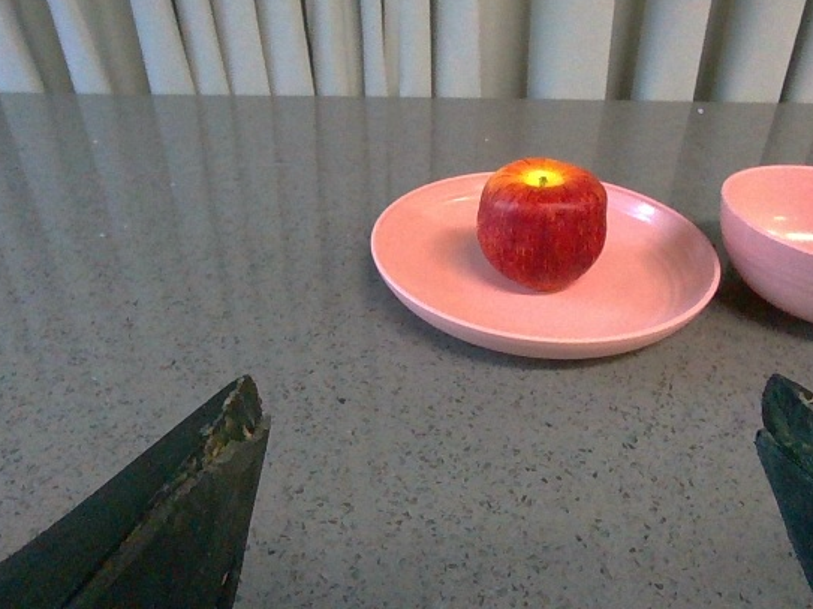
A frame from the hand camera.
Relative to the fingertips, the closer of the bowl at (785, 241) and the plate at (655, 276) is the bowl.
The separation between the fingertips and the apple at (542, 208) measures 8.3 in.
